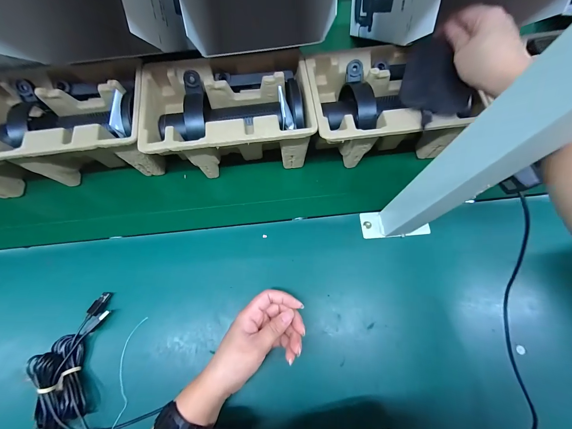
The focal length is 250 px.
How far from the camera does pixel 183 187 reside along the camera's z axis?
0.43 meters

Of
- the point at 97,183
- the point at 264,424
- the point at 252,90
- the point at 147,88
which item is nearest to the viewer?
the point at 264,424

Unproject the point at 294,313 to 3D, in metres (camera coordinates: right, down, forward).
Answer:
(0.011, 0.122, 0.311)

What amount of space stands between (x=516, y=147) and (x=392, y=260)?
24.7 centimetres

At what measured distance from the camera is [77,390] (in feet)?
1.00

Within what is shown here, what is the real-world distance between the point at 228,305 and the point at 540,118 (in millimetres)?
353

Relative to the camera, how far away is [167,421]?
0.25 metres

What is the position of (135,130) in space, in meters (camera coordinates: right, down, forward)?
(-0.189, -0.106, 0.317)

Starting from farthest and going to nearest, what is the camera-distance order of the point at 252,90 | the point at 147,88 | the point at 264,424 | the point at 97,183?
the point at 97,183 > the point at 252,90 > the point at 147,88 > the point at 264,424

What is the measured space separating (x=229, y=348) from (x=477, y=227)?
1.258 feet

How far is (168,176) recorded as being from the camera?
16.41 inches

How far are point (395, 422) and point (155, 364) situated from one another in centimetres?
30.1

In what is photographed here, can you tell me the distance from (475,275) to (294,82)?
1.230 ft

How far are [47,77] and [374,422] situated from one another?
0.63 m

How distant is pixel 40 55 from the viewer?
310mm

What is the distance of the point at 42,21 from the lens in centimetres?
30.4

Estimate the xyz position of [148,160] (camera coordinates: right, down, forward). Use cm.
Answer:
(-20.2, -7.9, 36.8)

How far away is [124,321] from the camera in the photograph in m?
0.34

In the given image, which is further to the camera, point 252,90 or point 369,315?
point 252,90

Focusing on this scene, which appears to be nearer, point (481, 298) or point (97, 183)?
point (481, 298)

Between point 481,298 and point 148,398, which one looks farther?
point 481,298

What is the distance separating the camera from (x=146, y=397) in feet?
1.01

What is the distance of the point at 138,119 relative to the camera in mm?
321
